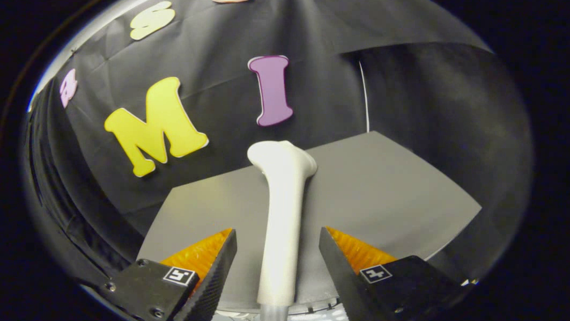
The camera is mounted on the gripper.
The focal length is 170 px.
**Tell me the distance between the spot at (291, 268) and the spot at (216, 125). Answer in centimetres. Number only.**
55.3

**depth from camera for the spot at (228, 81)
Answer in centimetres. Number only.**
51.0

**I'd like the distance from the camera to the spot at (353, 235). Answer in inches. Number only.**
6.2

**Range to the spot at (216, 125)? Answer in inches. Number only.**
21.8

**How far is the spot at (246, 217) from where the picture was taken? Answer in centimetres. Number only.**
22.5

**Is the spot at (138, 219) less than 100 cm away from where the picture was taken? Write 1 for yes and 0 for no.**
1

